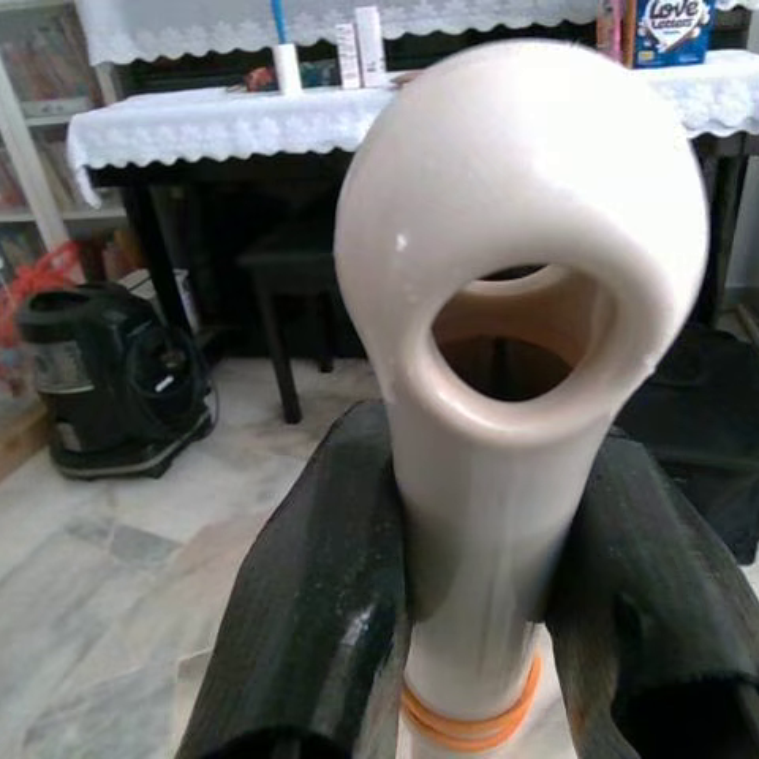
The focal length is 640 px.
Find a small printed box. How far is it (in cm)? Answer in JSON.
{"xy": [671, 27], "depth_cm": 110.9}
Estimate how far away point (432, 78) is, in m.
0.058
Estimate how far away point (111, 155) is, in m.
1.325
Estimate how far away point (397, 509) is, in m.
0.070
